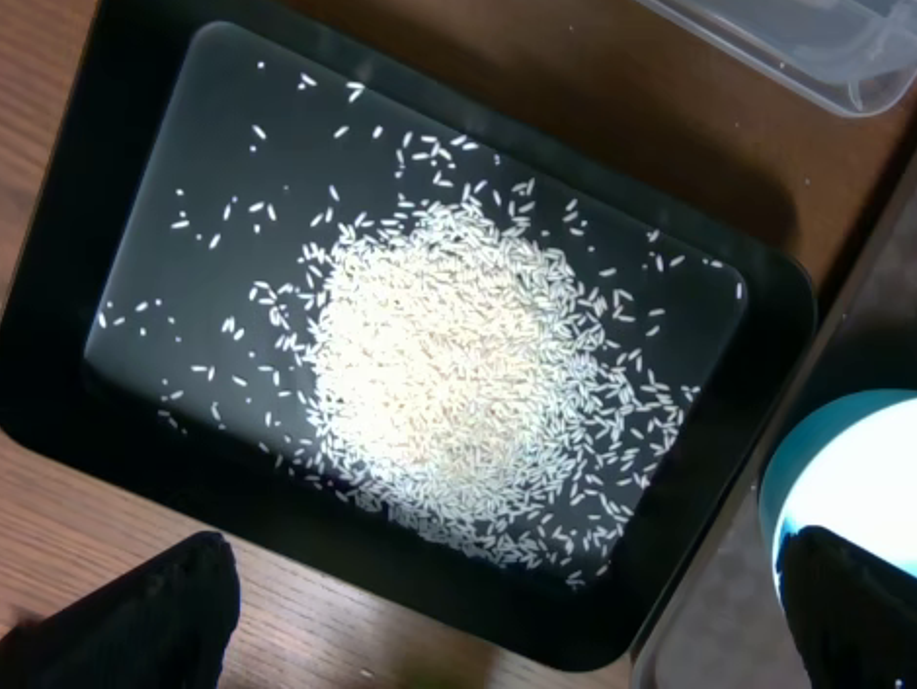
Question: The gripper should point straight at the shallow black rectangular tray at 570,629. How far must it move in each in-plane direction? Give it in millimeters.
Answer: 29 millimeters right and 164 millimeters down.

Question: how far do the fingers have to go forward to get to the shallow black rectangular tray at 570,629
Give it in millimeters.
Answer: 122 millimeters.

